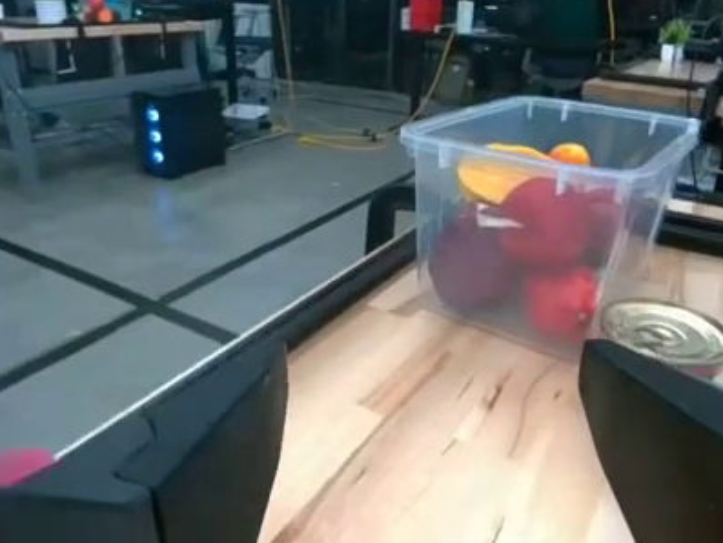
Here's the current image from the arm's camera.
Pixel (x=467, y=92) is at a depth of 16 feet.
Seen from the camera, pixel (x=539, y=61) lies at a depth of 12 feet.
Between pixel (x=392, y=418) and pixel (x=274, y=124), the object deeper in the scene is pixel (x=274, y=124).
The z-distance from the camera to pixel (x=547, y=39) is 12 feet.
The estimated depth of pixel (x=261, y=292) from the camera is 8 feet.
